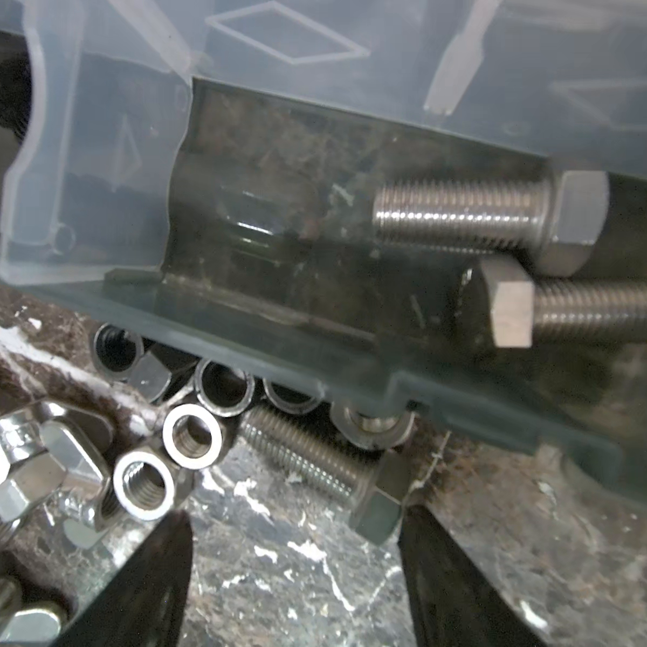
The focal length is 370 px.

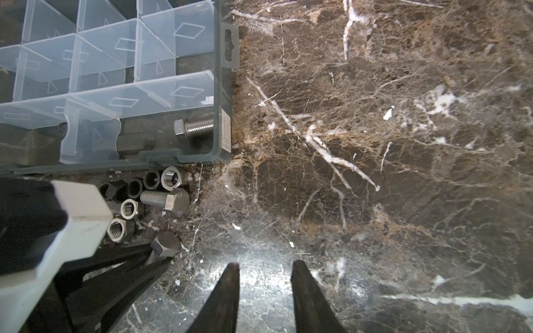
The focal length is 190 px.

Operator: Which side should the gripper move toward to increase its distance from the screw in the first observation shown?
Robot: left
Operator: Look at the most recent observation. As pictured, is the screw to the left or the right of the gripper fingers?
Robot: left
